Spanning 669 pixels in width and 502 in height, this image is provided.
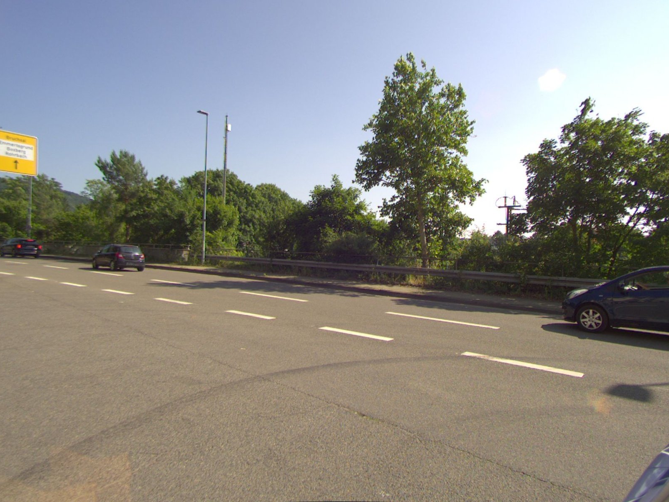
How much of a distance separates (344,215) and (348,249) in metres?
2.81

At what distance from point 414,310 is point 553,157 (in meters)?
8.89

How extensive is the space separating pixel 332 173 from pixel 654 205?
1549cm

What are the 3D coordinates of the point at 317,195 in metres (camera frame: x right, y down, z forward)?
(-0.99, -3.11, 24.23)

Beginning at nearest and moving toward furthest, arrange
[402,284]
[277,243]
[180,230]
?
[402,284]
[277,243]
[180,230]

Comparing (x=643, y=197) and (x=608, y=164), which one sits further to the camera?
(x=608, y=164)

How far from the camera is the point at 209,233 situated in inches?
1162

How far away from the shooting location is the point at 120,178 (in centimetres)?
3691

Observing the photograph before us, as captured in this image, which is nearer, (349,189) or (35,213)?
(349,189)

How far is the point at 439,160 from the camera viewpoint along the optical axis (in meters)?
17.9

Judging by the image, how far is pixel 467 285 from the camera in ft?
53.4

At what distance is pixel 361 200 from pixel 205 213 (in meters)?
11.1

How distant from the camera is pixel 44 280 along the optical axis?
615 inches

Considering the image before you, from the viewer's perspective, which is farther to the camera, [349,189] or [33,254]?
[33,254]

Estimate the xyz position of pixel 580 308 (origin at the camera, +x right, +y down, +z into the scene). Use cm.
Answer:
(548, 122, 914)

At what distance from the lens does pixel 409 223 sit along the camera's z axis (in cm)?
2236

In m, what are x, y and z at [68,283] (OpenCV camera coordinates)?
(-9.35, 1.09, 14.77)

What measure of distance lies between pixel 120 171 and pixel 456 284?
31.9 metres

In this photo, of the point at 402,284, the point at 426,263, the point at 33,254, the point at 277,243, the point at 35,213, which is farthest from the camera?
the point at 35,213

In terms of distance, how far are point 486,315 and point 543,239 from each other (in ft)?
26.3

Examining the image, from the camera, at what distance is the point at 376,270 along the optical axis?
64.6 ft

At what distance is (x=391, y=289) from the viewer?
16191mm

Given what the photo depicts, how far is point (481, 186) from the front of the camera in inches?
763
